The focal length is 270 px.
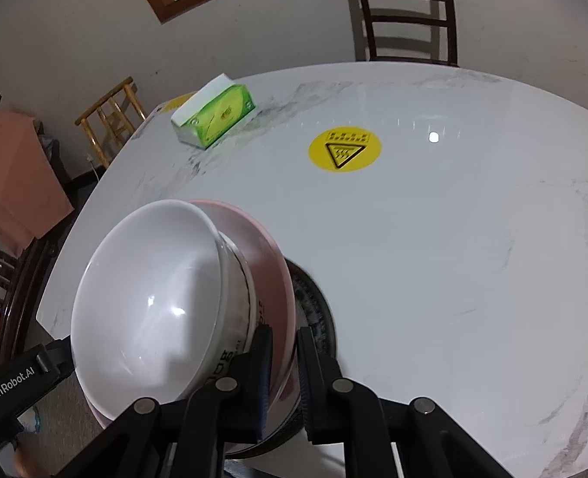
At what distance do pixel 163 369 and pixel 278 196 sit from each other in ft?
0.771

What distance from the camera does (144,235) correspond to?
139 millimetres

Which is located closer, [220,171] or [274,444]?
[274,444]

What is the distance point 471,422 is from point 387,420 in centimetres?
17.3

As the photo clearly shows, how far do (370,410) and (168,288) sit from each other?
13.8cm

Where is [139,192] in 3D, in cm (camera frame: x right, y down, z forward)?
(-28.5, -9.2, 43.2)

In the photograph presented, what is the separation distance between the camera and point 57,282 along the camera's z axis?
1.285 ft

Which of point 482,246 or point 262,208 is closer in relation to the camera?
point 482,246

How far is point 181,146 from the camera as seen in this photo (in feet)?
1.550

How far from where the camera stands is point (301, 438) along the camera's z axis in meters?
0.175

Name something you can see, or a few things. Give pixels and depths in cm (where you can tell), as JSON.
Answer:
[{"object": "green tissue box", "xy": [214, 116], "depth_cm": 40.6}, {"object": "white bowl", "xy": [148, 296], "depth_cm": 14.9}, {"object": "dark wooden chair", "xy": [406, 14]}, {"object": "white marble counter", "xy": [460, 244], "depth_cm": 22.9}, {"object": "round yellow warning sticker", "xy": [345, 150], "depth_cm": 33.7}]

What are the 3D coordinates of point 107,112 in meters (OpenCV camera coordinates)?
(-1.035, -0.746, 1.110)

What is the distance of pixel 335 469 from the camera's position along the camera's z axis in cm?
15.3

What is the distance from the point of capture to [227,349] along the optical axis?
0.304 feet

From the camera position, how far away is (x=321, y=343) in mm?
194

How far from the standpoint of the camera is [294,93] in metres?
0.464

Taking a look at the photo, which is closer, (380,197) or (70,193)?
(380,197)

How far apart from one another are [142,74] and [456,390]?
164.4 cm
